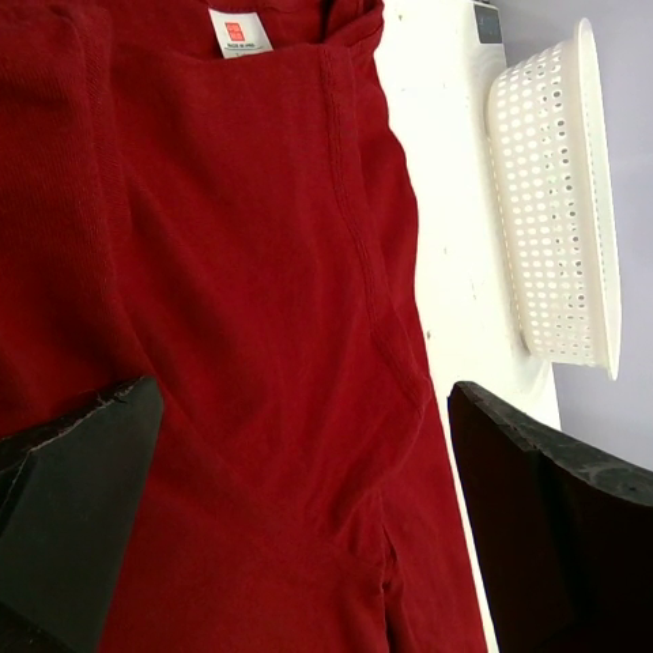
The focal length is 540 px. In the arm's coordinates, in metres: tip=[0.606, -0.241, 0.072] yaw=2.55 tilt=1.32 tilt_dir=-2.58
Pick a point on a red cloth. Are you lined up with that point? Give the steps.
Red cloth: pixel (127, 203)
Spot straight below the gripper: (219, 396)
Gap right in the image ≈ -0.042 m
Gap up in the image ≈ 0.048 m
Image right, in the arm's axes = (cos(yaw), sin(yaw)) = (cos(2.55), sin(2.55)) = (-0.830, 0.558)
Image up, in the arm's axes = (-sin(yaw), cos(yaw)) = (-0.558, -0.830)
Move = gap right * image right + gap up * image up = -0.042 * (-0.830, 0.558) + 0.048 * (-0.558, -0.830) = (0.008, -0.063) m
Target = tip + move = (0.606, -0.241) + (0.008, -0.063) = (0.614, -0.304) m
Distance to move = sqrt(0.008^2 + (-0.063)^2) = 0.064 m
Lined up (within 0.02 m)? 0.064 >= 0.02, so no
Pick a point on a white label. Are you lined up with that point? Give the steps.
White label: pixel (241, 34)
Spot straight below the gripper: (219, 396)
Gap right in the image ≈ 0.003 m
Gap up in the image ≈ 0.133 m
Image right, in the arm's axes = (cos(yaw), sin(yaw)) = (cos(2.55), sin(2.55)) = (-0.830, 0.558)
Image up, in the arm's axes = (-sin(yaw), cos(yaw)) = (-0.558, -0.830)
Move = gap right * image right + gap up * image up = 0.003 * (-0.830, 0.558) + 0.133 * (-0.558, -0.830) = (-0.077, -0.109) m
Target = tip + move = (0.606, -0.241) + (-0.077, -0.109) = (0.529, -0.350) m
Distance to move = sqrt((-0.077)^2 + (-0.109)^2) = 0.133 m
Lined up (within 0.02 m)? 0.133 >= 0.02, so no
